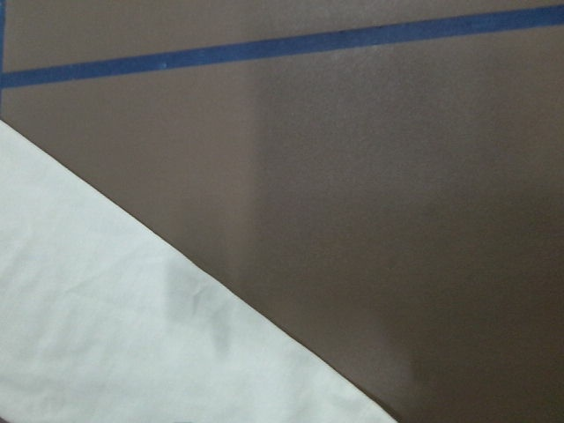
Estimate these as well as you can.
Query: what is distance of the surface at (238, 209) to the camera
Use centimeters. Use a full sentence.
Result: The camera is separated from the surface at (238, 209) by 21.1 centimeters.
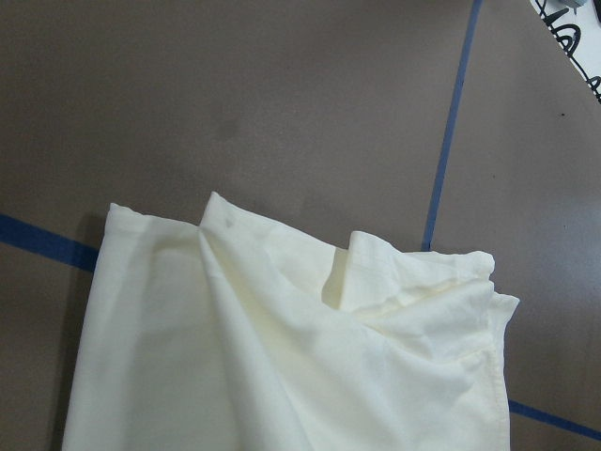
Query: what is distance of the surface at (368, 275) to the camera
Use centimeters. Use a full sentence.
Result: The camera is separated from the surface at (368, 275) by 26.6 centimeters.
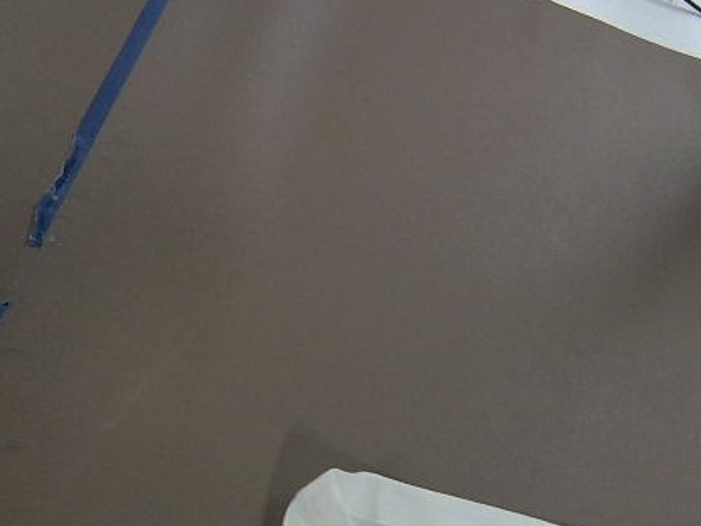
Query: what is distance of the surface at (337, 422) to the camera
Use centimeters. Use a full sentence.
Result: The camera is separated from the surface at (337, 422) by 34.7 centimeters.
